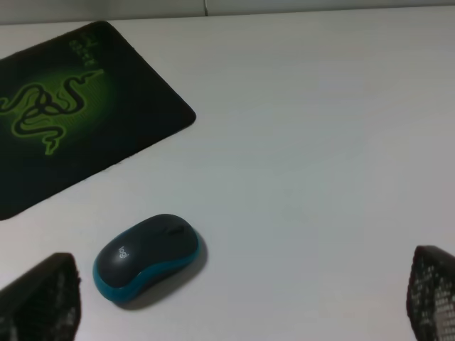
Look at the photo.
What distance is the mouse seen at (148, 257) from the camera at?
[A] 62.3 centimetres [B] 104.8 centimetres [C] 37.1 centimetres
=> [C]
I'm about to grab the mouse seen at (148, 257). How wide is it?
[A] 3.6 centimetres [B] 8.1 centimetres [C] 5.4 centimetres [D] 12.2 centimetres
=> [C]
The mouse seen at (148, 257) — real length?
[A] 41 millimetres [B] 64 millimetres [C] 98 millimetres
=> [C]
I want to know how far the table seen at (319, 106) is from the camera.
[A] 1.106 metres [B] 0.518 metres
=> [B]
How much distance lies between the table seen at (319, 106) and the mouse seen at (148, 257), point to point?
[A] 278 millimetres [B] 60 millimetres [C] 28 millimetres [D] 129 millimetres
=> [A]
